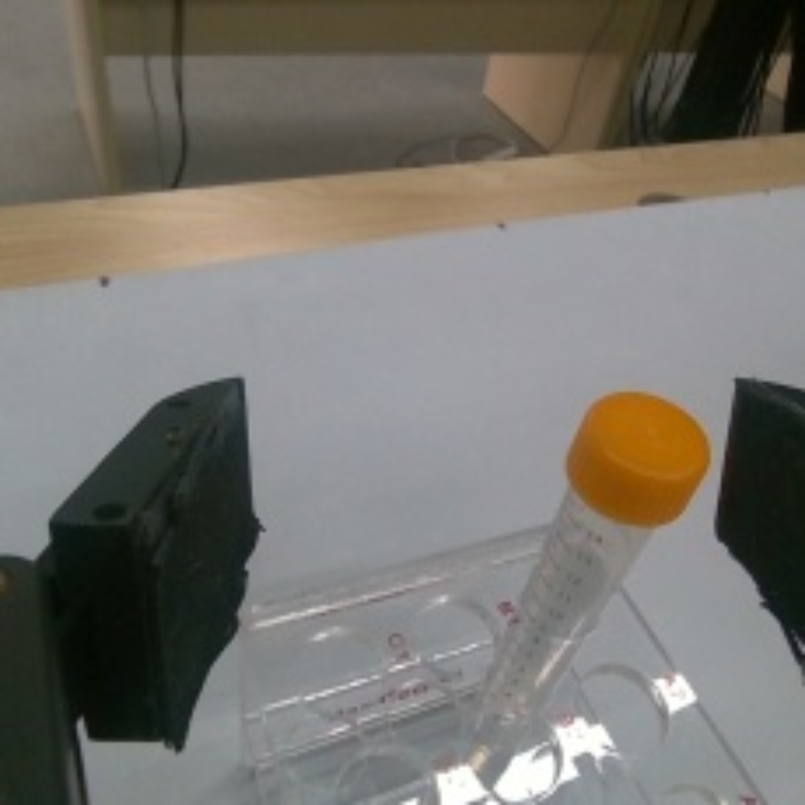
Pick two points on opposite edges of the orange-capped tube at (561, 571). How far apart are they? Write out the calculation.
Actual size ≈ 6.4 cm
Edges: (483, 689), (673, 403)
Size in the image = √((673 − 483)² + (689 − 403)²) = 343 px
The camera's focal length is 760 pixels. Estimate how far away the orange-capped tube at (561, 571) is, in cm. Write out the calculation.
Distance from the camera = focal length × actual size / size in the image = 760 × 6.4 / 343 = 14.2 cm
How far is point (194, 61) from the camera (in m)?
2.187
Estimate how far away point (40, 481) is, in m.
0.244
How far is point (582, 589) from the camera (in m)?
0.138
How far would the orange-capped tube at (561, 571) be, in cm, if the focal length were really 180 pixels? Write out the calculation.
Distance from the camera = focal length × actual size / size in the image = 180 × 6.4 / 343 = 3.4 cm
